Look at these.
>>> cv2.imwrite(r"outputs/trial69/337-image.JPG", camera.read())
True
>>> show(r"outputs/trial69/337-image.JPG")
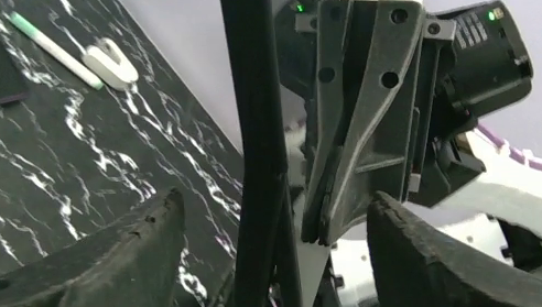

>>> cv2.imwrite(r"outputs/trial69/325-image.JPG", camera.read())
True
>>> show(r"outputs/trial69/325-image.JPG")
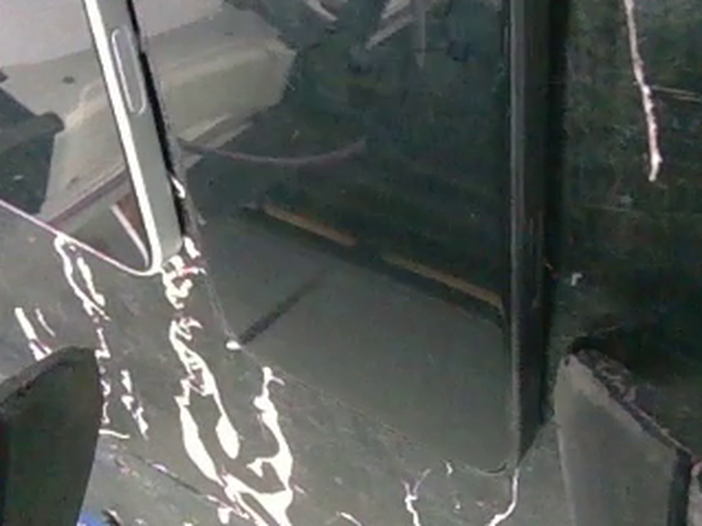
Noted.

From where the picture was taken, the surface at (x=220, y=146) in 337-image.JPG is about 77.0cm away.
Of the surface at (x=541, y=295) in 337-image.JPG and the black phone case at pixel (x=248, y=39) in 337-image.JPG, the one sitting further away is the black phone case at pixel (x=248, y=39) in 337-image.JPG.
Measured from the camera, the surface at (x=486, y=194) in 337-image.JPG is 40.3cm away.
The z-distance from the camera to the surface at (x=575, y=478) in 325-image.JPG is 13.9cm.
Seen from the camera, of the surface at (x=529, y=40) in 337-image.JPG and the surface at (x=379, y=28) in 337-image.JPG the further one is the surface at (x=529, y=40) in 337-image.JPG.
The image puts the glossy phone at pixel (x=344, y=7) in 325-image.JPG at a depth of 13.1cm.
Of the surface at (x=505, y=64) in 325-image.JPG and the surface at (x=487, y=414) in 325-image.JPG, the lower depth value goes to the surface at (x=505, y=64) in 325-image.JPG.
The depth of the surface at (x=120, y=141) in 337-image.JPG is 59.4cm.
